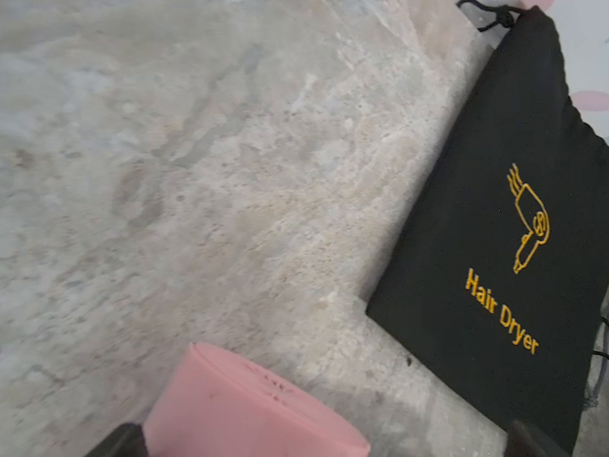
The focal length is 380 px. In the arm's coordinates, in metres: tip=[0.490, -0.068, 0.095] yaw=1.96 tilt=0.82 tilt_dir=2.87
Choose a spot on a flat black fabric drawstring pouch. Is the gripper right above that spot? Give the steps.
Flat black fabric drawstring pouch: at (456, 253)
Going straight down, the gripper lands at: (227, 375)
Error right in the image ≈ 0.137 m
Error up in the image ≈ 0.051 m
Image right, in the arm's axes = (cos(yaw), sin(yaw)) = (cos(1.96), sin(1.96)) = (-0.379, 0.925)
Image up, in the arm's axes = (-sin(yaw), cos(yaw)) = (-0.925, -0.379)
Move = error right · image right + error up · image up = 0.137 · (-0.379, 0.925) + 0.051 · (-0.925, -0.379) = (-0.099, 0.107) m
New position = tip + move = (0.490, -0.068) + (-0.099, 0.107) = (0.391, 0.039) m
Distance to move = √((-0.099)² + 0.107²) = 0.146 m
Lined up (within 0.02 m)? 0.146 ≥ 0.02, so no
